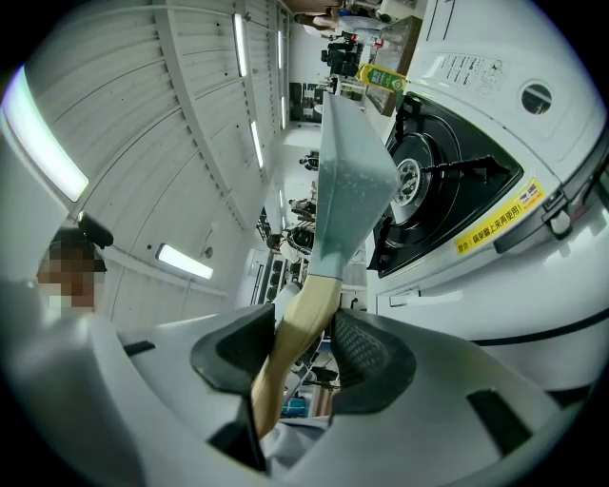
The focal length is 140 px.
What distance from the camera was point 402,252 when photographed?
169 mm

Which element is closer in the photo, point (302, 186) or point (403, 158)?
point (403, 158)

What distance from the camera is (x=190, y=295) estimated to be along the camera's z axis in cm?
214.0

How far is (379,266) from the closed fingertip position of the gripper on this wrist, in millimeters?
161

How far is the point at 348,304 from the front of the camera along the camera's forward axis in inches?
88.80

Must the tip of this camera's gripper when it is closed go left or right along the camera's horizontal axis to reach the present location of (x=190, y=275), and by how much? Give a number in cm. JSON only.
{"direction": "left", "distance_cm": 189.1}

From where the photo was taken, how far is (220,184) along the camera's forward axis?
255.6 cm

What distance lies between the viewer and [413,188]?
0.150m

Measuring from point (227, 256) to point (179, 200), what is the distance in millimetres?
2028

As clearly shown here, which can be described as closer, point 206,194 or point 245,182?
point 206,194

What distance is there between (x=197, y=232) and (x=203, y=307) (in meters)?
1.601

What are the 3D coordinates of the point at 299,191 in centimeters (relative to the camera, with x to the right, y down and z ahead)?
(-18.9, -170.1, 499.1)

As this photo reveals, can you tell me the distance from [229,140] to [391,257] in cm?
364.4

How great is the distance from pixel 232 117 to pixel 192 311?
406.8cm

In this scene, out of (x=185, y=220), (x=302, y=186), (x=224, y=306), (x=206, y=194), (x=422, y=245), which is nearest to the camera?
(x=422, y=245)

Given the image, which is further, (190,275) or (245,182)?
(245,182)

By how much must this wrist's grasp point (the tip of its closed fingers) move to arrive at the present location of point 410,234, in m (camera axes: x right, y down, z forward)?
(0.141, -0.059, 0.051)

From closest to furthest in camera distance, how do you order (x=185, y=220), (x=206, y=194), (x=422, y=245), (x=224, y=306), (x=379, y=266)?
(x=422, y=245)
(x=379, y=266)
(x=185, y=220)
(x=206, y=194)
(x=224, y=306)

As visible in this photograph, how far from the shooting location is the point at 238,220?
3.750 meters

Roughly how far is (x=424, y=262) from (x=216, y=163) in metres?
2.920

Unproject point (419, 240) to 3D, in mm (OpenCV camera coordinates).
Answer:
(132, 1, 141)

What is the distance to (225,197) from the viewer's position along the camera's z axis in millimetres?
2816

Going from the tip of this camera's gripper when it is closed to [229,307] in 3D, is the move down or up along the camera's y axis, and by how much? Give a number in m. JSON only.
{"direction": "down", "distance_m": 1.920}

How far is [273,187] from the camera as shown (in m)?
5.026

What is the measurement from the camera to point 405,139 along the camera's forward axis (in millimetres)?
153

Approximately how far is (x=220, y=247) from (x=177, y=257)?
1.643 meters

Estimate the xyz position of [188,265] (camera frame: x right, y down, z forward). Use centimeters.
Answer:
(-161.8, 37.5, 167.8)
